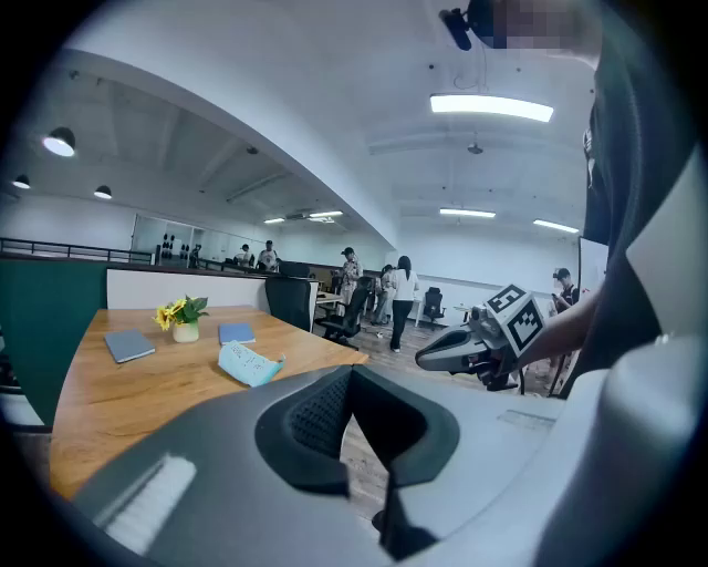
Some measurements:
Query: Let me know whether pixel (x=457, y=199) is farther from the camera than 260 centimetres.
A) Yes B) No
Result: A
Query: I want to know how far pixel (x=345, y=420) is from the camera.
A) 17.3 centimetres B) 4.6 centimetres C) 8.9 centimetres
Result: C
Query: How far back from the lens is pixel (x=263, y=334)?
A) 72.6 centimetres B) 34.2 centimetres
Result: A
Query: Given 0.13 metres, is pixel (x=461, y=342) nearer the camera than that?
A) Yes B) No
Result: B
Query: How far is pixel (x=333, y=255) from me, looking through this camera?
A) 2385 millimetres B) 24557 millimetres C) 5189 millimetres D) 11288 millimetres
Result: C
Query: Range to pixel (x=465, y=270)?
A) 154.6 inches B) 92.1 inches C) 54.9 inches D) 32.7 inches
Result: A
